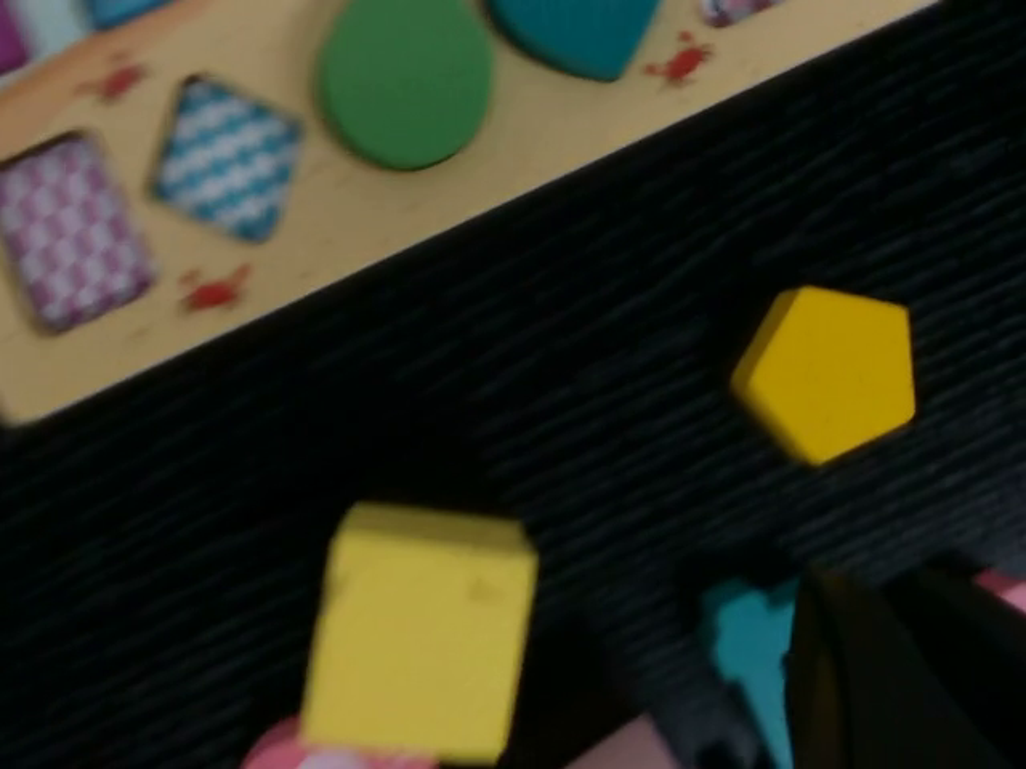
What would you say the width of the small flat yellow pentagon is?
=> 1.4 inches
What's the z-distance of the yellow cube from the camera?
=> 7.4 inches
For the log: distance between the board located at column 399, row 223 and the yellow cube located at column 419, row 632?
=> 3.7 inches
